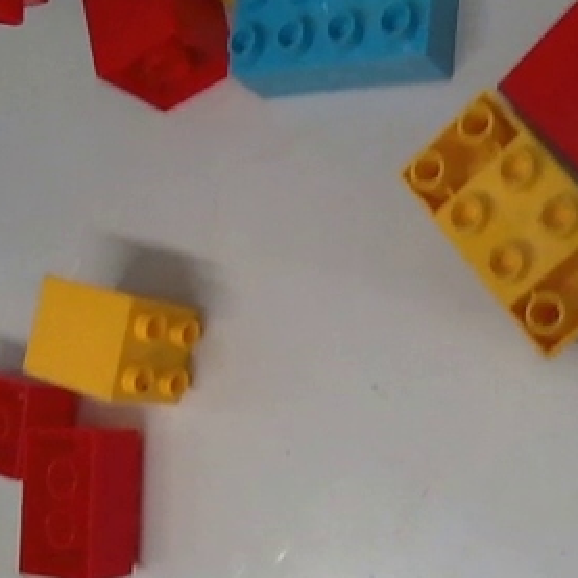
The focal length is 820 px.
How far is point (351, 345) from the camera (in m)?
0.239
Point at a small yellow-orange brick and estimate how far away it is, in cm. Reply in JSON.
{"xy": [111, 341], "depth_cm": 23.8}
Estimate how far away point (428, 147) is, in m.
0.210
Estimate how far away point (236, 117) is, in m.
0.262
